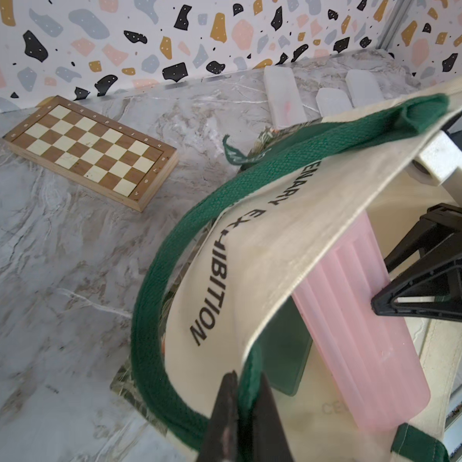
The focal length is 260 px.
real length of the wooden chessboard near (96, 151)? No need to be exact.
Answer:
At full length, the wooden chessboard near (96, 151) measures close to 24 centimeters.
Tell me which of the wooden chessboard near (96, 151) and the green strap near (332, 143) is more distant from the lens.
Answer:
Between the wooden chessboard near (96, 151) and the green strap near (332, 143), the object deeper in the scene is the wooden chessboard.
